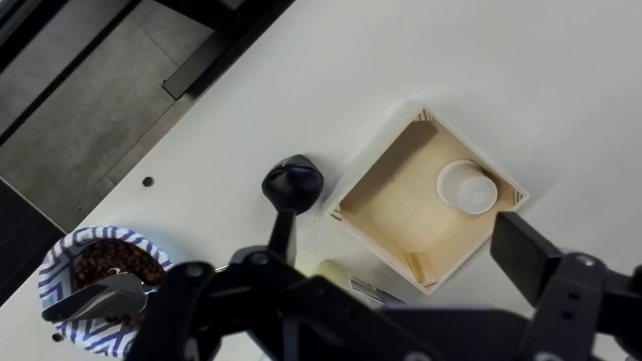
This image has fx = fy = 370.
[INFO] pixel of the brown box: (401, 200)
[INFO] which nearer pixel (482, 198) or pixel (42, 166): pixel (482, 198)
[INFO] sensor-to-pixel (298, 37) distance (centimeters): 35.6
